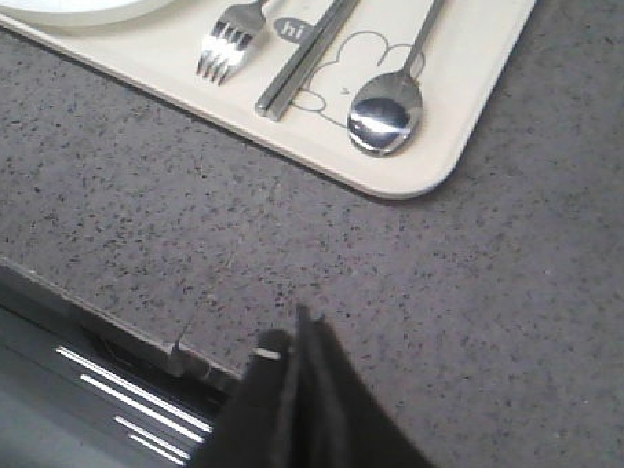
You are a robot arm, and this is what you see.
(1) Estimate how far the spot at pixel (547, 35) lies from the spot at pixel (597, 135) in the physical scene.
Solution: Roughly 2.9 in.
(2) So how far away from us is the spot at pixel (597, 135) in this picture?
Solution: Approximately 14.3 in.
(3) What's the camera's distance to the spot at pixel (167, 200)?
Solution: The camera is 13.0 in from the spot at pixel (167, 200).
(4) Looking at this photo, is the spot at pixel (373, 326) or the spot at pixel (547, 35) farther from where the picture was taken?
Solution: I think the spot at pixel (547, 35).
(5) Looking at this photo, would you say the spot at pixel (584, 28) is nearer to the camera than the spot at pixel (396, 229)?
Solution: Nope.
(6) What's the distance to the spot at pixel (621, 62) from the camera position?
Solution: Maybe 15.3 in.
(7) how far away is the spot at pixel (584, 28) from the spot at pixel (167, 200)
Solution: Best guess: 10.4 in.
